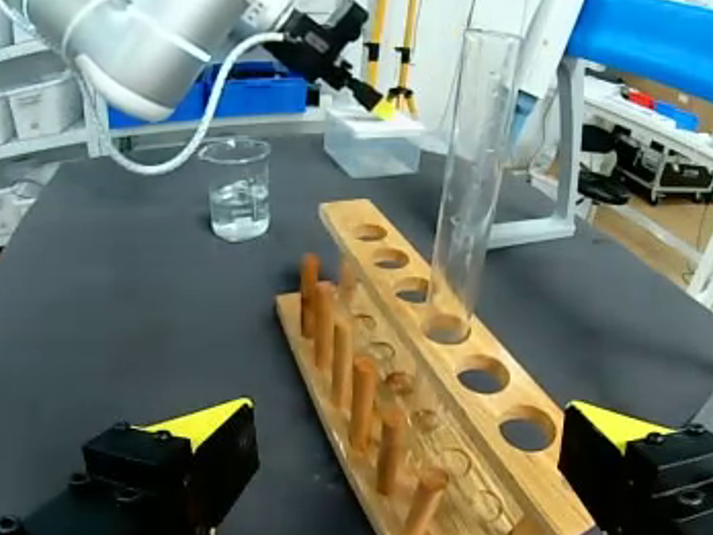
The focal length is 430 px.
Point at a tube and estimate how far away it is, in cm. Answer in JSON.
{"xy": [482, 109], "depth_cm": 14.1}
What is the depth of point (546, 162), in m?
2.61
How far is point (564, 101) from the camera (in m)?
0.39
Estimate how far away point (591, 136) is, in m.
2.02
